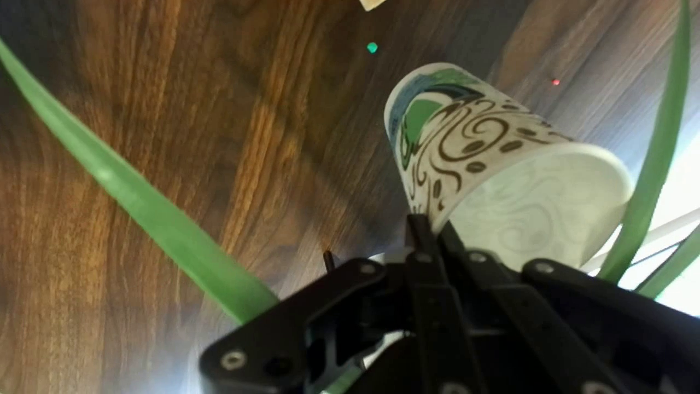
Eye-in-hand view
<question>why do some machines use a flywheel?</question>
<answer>A flywheel stores rotational energy and smooths out changes in speed.</answer>
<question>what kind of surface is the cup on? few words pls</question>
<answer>Dark brown wood-grain surface</answer>
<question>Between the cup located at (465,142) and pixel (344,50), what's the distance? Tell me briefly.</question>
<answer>As the crow flies, the cup located at (465,142) to pixel (344,50) is 11.1 centimeters.</answer>
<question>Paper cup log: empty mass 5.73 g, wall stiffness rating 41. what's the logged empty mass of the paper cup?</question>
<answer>The logged empty mass is 5.73 g.</answer>
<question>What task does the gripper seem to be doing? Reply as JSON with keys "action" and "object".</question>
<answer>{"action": "grasping", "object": "paper cup"}</answer>
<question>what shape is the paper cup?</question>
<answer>It's a tapered cylinder, wider at the open rim than at the base.</answer>
